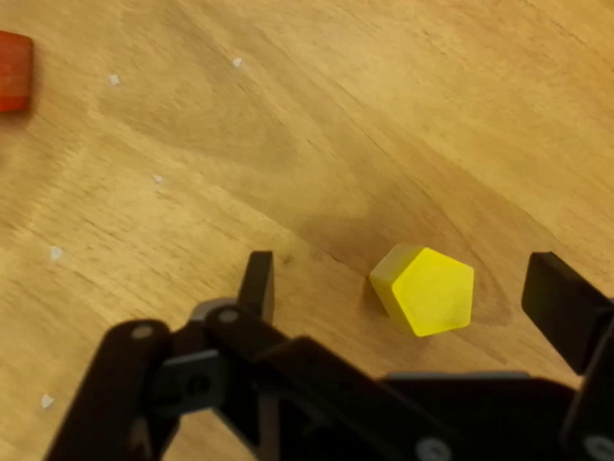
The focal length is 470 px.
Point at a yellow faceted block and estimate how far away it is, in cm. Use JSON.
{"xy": [421, 280], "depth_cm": 20.9}
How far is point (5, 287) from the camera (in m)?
0.231
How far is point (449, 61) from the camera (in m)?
0.258
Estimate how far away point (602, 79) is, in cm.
26.9
